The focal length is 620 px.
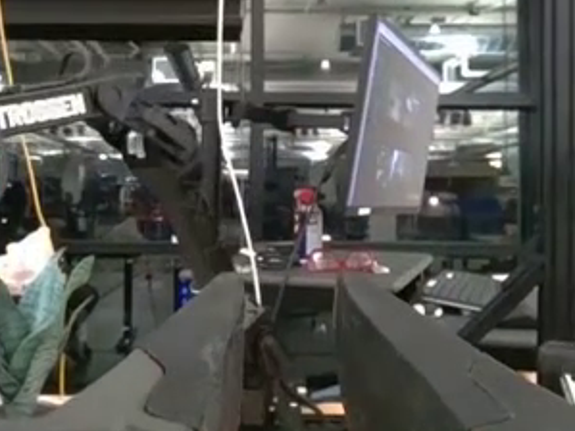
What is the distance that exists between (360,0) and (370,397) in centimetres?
362.3

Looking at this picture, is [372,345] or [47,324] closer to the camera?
[372,345]

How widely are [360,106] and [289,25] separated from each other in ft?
7.883

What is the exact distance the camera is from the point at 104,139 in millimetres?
622

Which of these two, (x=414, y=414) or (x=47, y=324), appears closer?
(x=414, y=414)

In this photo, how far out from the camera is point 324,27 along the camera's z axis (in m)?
3.470

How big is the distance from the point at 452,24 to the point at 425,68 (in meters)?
2.196

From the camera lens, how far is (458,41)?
3.492 m

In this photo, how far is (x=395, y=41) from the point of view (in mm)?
1272

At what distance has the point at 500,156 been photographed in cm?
349.9

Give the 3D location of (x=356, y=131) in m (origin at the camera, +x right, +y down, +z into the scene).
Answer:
(0.130, -0.163, 1.223)

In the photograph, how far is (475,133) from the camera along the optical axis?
3498mm

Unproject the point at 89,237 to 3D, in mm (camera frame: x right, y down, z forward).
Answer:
(-1127, 125, 3445)

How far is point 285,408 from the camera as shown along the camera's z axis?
30.67 inches

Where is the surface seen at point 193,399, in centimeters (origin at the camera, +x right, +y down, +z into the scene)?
(-1.0, 1.8, 6.3)

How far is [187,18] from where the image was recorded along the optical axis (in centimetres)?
324.6

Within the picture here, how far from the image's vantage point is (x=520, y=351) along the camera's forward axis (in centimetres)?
115.4

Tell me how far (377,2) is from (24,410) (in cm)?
326.0

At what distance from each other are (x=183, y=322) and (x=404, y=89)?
53.89 inches

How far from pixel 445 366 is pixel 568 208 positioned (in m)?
0.764
